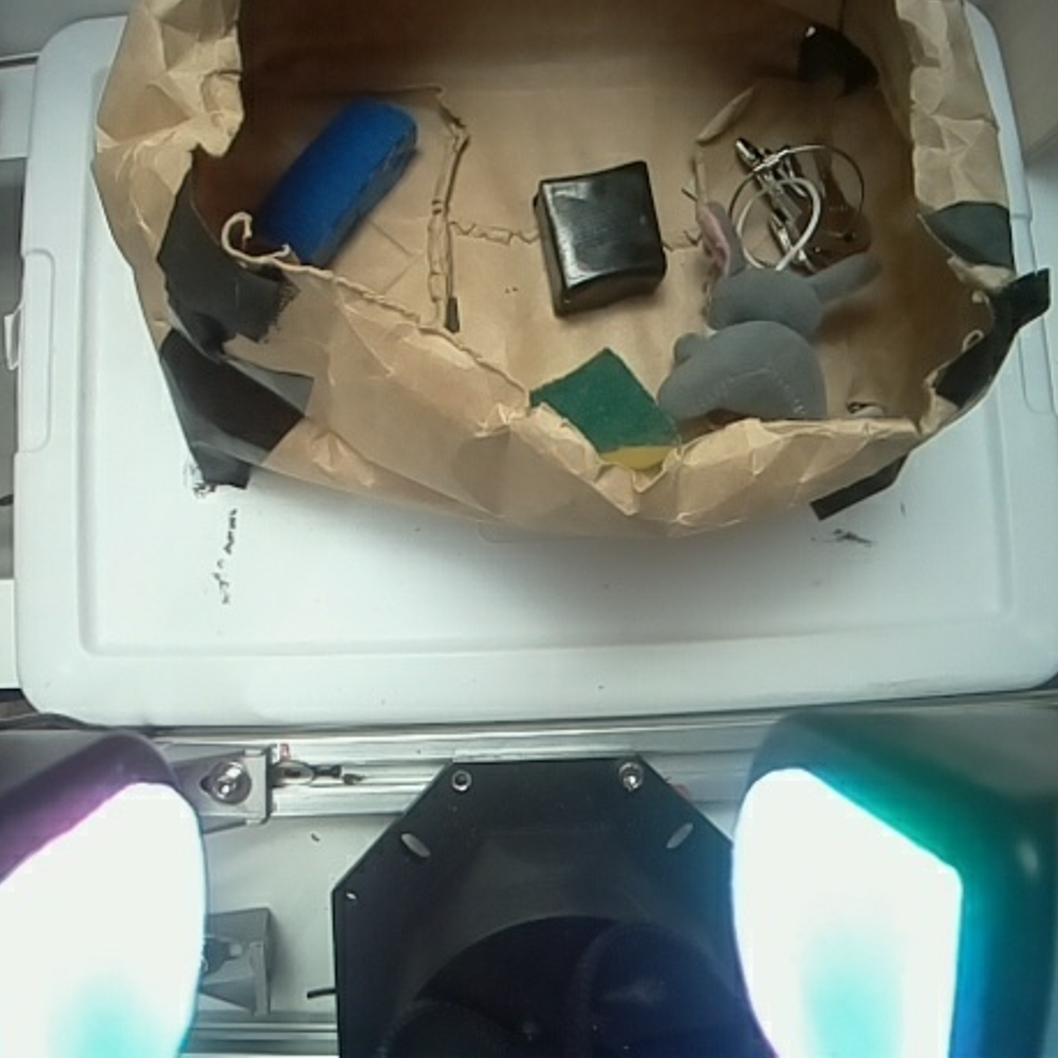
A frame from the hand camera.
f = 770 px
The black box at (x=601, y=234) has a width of 4.3cm.
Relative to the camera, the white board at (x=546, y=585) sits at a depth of 29.0cm.
